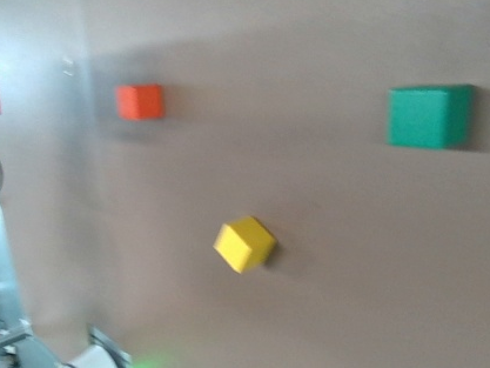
If the orange cube @ [140, 102] were packed so it is in the same image column as the green cube @ [430, 116], would that mean pushing it right? Answer: yes
Turn the picture upside down. Is the green cube @ [430, 116] now to the left or right of the orange cube @ [140, 102]? Answer: left
